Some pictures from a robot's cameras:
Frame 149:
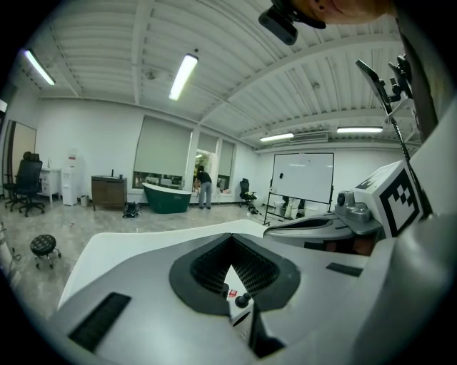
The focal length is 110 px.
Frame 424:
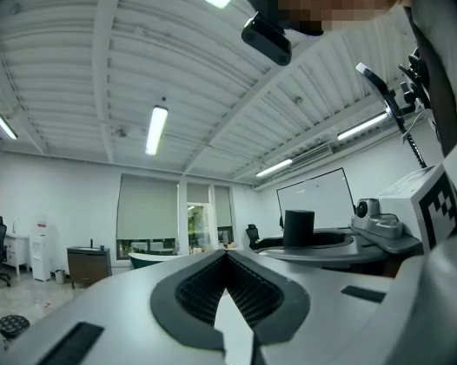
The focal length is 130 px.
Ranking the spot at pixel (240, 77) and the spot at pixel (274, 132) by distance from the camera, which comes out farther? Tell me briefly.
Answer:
It would be the spot at pixel (274, 132).
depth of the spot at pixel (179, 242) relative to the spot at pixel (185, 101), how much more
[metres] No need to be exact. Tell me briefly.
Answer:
Around 1.4 m deeper.
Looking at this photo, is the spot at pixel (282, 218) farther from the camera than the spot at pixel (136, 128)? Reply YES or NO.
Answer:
YES
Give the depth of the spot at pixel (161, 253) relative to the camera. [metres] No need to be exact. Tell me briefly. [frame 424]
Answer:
Looks like 2.8 m.
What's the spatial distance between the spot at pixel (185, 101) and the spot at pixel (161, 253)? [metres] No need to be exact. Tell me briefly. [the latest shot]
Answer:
approx 3.4 m
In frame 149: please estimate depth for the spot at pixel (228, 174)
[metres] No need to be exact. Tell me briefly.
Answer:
Estimated at 4.4 m.
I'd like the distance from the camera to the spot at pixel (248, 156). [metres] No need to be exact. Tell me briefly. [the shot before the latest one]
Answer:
I'd say 4.9 m.
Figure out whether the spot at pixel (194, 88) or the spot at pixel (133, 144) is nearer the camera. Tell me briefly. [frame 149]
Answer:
the spot at pixel (194, 88)
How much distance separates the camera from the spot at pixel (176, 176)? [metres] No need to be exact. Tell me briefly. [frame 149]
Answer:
About 3.2 m.
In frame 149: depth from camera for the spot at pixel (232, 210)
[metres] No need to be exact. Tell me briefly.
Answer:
Maybe 3.5 m.
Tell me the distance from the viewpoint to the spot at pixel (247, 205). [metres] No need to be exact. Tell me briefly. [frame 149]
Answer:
4.3 m, roughly.
